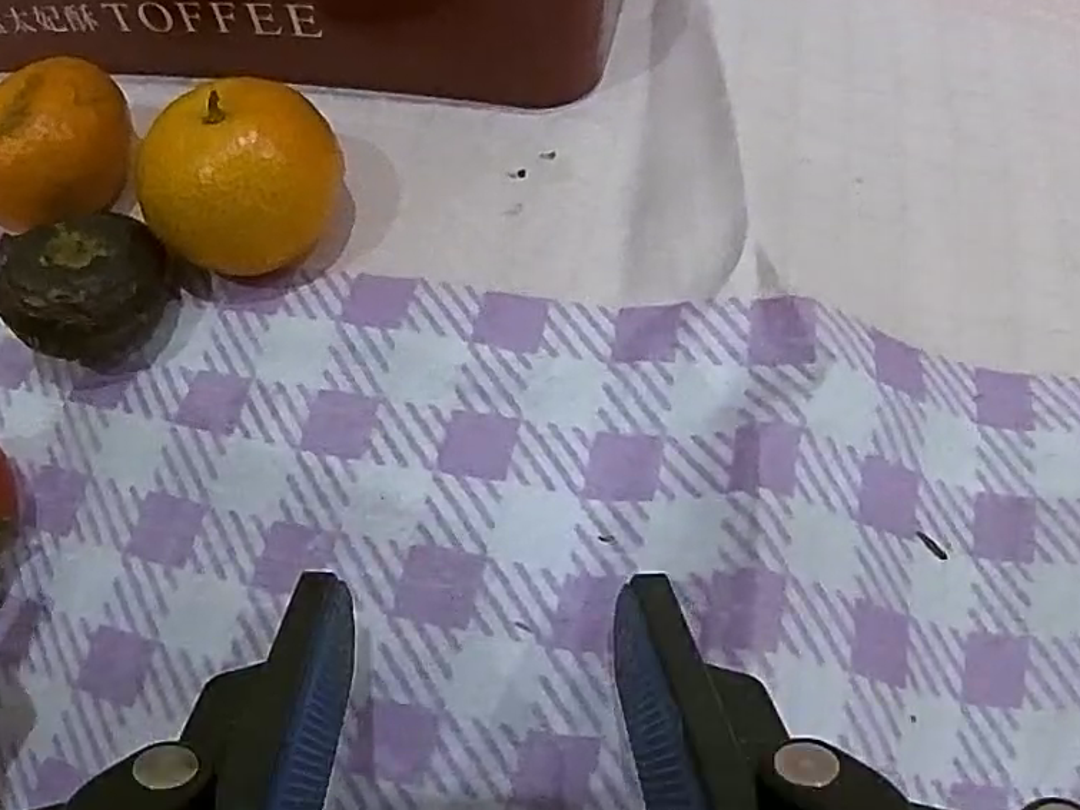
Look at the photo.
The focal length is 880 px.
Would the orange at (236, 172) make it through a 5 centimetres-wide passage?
Yep.
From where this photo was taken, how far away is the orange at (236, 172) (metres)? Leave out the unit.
0.155
